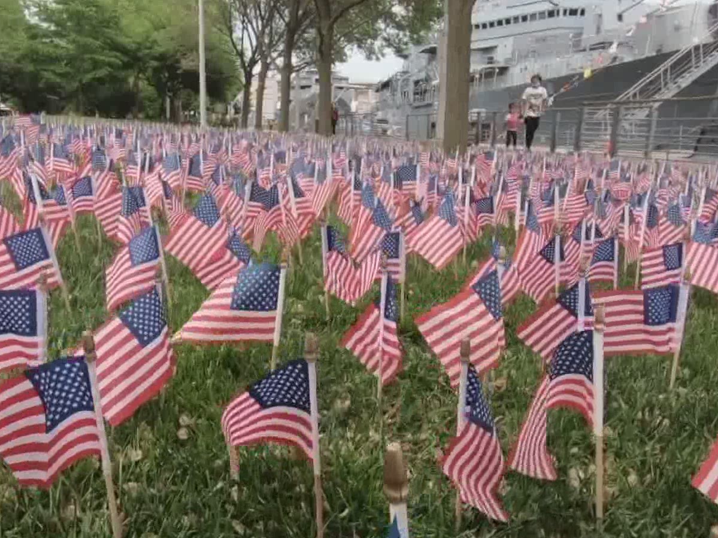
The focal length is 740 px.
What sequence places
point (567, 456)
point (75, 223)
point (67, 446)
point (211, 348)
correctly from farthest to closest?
point (75, 223), point (211, 348), point (567, 456), point (67, 446)

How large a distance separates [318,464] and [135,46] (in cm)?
4356

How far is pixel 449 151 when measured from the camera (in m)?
13.9

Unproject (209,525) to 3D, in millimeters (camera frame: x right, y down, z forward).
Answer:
(-463, 795, 2244)

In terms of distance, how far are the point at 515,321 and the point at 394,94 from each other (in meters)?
75.5

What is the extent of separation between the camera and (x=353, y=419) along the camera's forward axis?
3112 mm

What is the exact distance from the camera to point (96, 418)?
1.94m

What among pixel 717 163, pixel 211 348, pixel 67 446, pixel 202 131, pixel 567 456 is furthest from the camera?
pixel 202 131

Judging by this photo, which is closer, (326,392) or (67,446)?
(67,446)

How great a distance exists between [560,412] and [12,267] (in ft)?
8.36

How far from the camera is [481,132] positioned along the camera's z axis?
113ft

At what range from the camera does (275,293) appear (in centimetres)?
284

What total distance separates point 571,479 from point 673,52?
32.6 meters

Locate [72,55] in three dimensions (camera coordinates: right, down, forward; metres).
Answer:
(-15.22, -11.35, 38.19)

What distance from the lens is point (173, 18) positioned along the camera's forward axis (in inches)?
1601

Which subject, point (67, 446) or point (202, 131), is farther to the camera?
point (202, 131)

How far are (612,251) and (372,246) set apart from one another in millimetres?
1370

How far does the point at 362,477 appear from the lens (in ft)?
8.35

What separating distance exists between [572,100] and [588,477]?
1445 inches

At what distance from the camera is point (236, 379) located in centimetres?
329

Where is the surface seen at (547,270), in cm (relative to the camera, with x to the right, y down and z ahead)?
(100, 1, 403)

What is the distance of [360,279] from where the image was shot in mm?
3715
